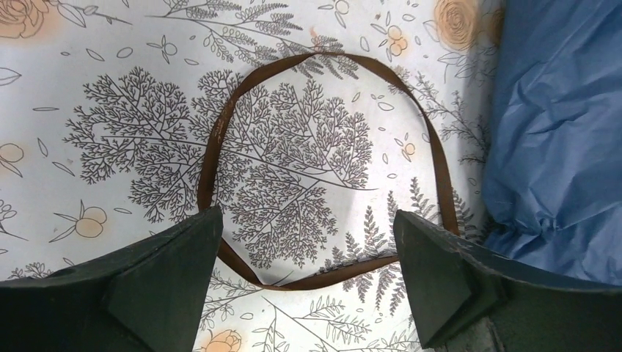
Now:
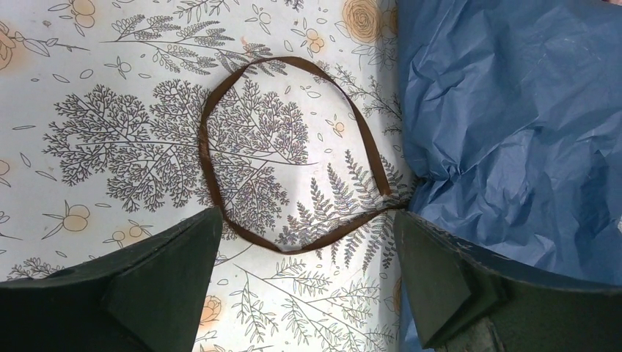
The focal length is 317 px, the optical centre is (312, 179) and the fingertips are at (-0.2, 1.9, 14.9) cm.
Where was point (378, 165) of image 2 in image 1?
[448, 200]
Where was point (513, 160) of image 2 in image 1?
out of view
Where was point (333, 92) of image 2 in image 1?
[408, 105]
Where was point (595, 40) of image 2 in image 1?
out of view
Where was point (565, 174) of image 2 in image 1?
out of view
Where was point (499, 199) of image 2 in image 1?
[600, 268]
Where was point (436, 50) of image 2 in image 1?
[554, 71]
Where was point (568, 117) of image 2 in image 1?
out of view
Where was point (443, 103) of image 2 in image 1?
[552, 139]
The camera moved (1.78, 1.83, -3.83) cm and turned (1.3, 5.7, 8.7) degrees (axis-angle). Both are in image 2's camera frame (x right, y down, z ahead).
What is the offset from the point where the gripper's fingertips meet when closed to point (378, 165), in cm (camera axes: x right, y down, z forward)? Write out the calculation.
In image 1: (448, 200)
Lens distortion: small
Without the rotation = (448, 200) rotated by (-1.3, -5.7, -8.7) degrees = (414, 189)
Shift in x = 414 - 378 = 36 px
Pixels from centre = 414 - 312 = 102 px
Depth = (focal length * move right - pixels from centre * move ahead) / shift = (317 * 1.78 - 102 * (-3.83)) / 36 = (564.26 - (-390.66)) / 36 = 954.92 / 36 = 26.5 cm
Right of the camera = (x - centre x) * depth / focal length = (378 - 312) * 26.5 / 317 = 5.5 cm
Down from the camera = (y - centre y) * depth / focal length = (165 - 179) * 26.5 / 317 = -1.2 cm
Offset = (right, down, depth) - fingertips = (5.5, -1.2, 26.5) - (-0.2, 1.9, 14.9) = (5.7, -3.1, 11.6) cm
Would closing now pinch that exact spot? no
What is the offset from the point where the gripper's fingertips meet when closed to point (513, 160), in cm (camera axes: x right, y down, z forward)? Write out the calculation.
In image 1: out of view, so can't triangulate
Estimated depth ≈ 24.0 cm
Right of the camera ≈ 15.5 cm
Down from the camera ≈ -1.4 cm
Offset = (right, down, depth) - fingertips = (15.5, -1.4, 24.0) - (-0.2, 1.9, 14.9) = (15.7, -3.3, 9.1) cm
Would closing now pinch that exact spot? no
